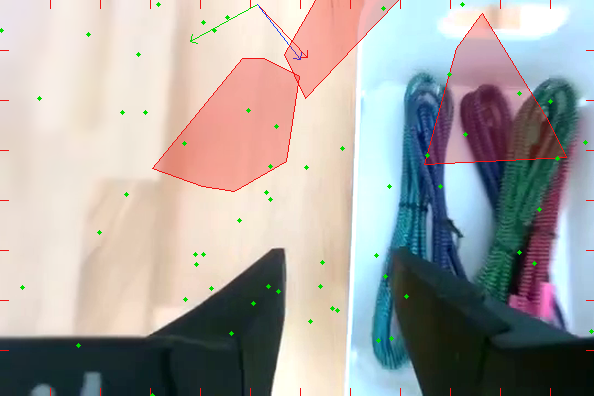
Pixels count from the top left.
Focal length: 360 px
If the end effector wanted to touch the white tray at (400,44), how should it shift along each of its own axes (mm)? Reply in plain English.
38mm to the right, 67mm up and 108mm forward in the gripper frame.
